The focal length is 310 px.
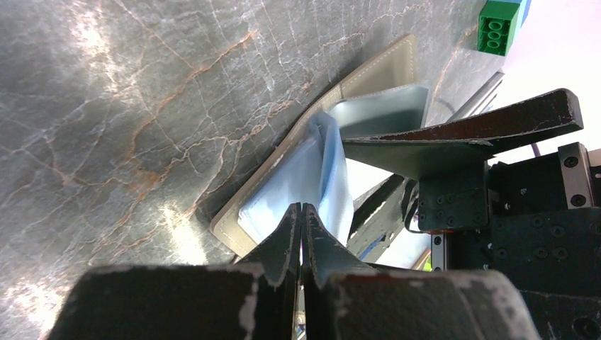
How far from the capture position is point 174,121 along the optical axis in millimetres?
109

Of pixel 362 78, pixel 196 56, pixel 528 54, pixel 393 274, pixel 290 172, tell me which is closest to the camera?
pixel 393 274

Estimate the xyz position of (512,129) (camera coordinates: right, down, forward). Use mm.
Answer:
(107, -22, 158)

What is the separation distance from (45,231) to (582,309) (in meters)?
0.189

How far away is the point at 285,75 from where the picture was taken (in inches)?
5.56

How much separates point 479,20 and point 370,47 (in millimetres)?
223

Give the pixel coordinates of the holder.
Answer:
(368,74)

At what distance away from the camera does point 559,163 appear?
16.3 centimetres

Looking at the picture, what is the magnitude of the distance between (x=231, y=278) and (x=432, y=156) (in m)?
0.173

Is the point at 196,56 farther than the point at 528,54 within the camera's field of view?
No

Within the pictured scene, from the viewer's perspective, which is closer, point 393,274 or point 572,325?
point 393,274

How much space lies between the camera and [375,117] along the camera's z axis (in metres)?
0.193

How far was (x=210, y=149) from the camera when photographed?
4.97 inches

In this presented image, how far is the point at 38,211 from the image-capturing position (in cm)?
8.8

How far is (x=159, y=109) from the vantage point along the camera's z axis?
103 millimetres

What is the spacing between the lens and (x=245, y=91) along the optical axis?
0.127 meters

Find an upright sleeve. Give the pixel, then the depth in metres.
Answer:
[327,163], 0.155 metres

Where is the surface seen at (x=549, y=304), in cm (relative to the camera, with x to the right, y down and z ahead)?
(9.9, 5.4, 12.3)

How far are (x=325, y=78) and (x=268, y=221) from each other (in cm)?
8.3
